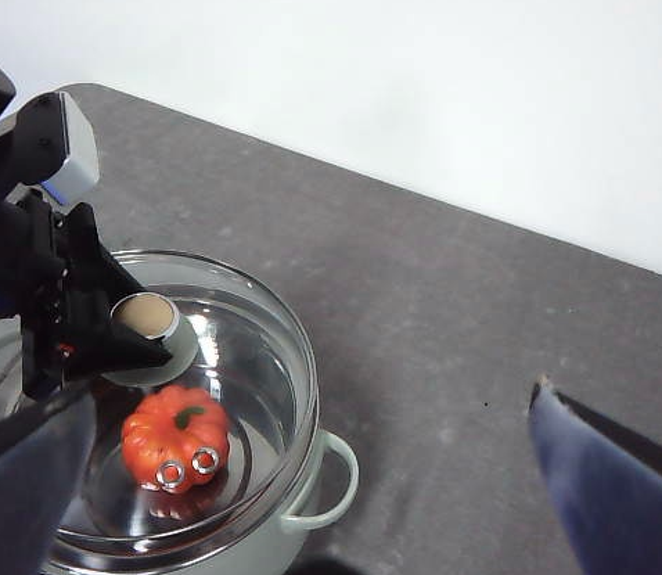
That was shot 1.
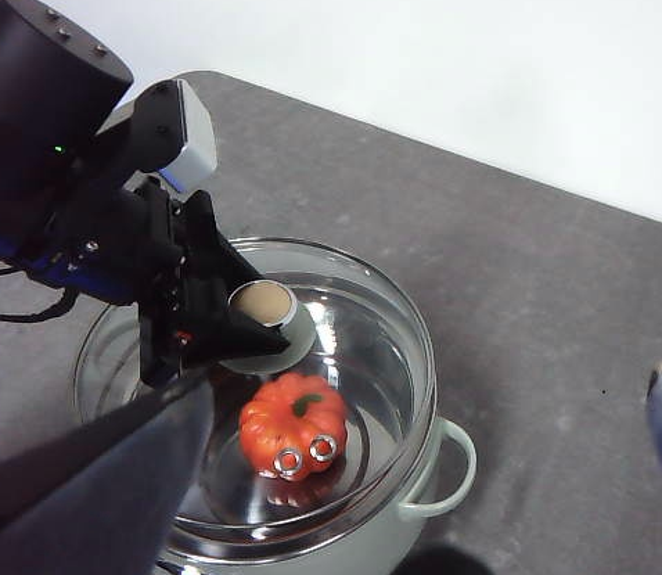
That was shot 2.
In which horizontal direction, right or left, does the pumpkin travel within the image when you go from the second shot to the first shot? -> Left
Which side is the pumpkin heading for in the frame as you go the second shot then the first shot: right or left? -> Left
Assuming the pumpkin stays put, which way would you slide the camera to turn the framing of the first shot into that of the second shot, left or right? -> Left
